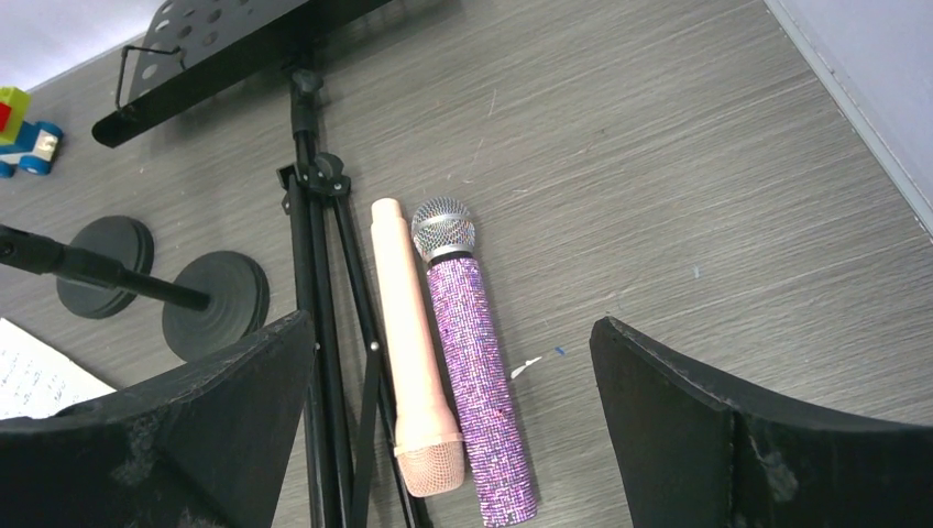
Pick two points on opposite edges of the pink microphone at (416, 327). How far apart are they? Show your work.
Physical size: about 20.6 cm
Edge pixels: (405, 223), (434, 494)
Apparent size = sqrt((434 - 405)^2 + (494 - 223)^2) = 273 px
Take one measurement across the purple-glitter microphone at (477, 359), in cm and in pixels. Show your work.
Physical size: about 3.6 cm
Edge pixels: (448, 367), (498, 355)
Apparent size = sqrt((498 - 448)^2 + (367 - 355)^2) = 51 px
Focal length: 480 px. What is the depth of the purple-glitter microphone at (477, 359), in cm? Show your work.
Distance from the camera = focal length * physical size / apparent size = 480 * 3.6 / 51 = 33.9 cm
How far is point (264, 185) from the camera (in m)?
0.475
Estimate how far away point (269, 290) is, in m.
0.435
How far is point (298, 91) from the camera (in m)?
0.454
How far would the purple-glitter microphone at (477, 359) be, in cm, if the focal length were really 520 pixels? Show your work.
Distance from the camera = focal length * physical size / apparent size = 520 * 3.6 / 51 = 36.7 cm
